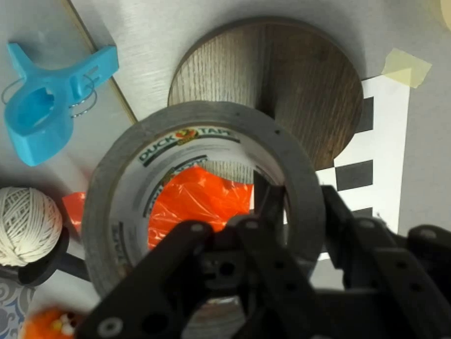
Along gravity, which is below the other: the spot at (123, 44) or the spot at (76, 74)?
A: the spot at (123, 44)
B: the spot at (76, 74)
A: the spot at (123, 44)
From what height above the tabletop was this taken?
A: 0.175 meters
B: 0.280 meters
B: 0.280 meters
